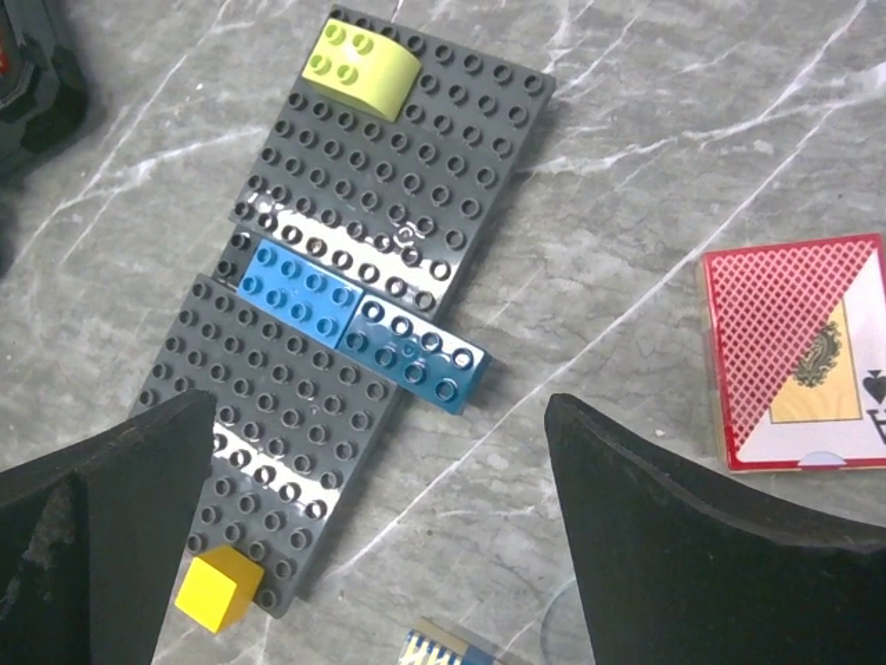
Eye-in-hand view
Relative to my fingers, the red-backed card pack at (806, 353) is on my right.
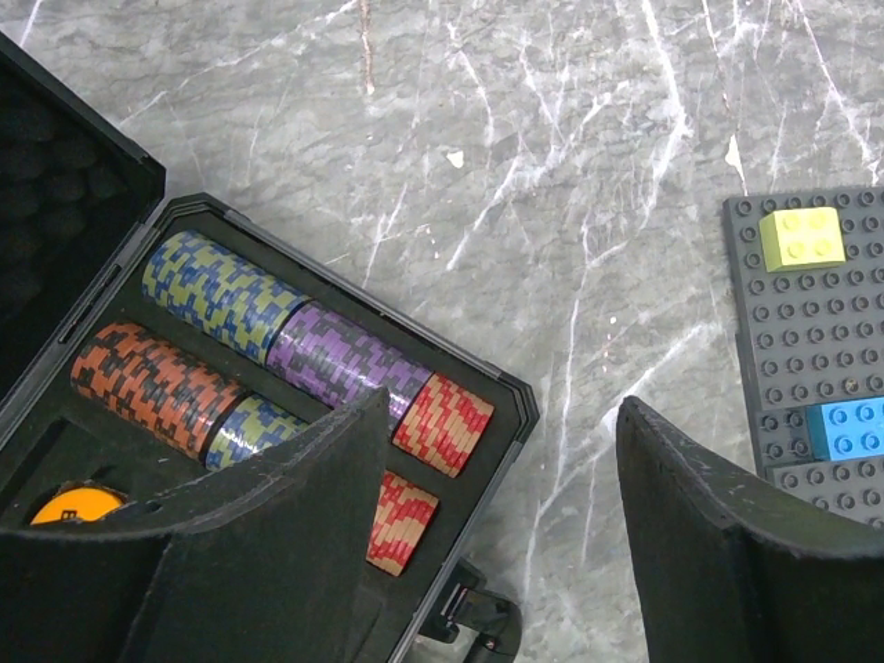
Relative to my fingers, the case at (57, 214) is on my left.
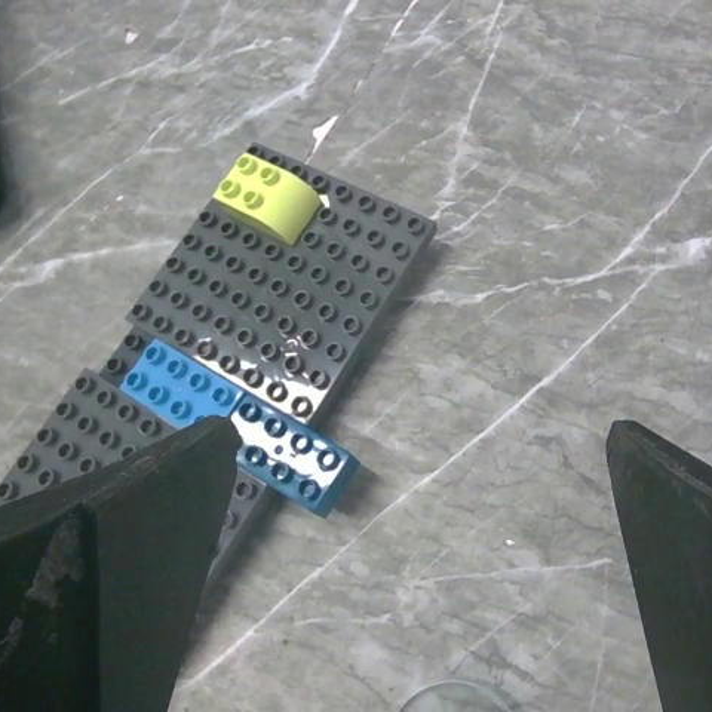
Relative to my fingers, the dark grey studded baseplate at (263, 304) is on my left.
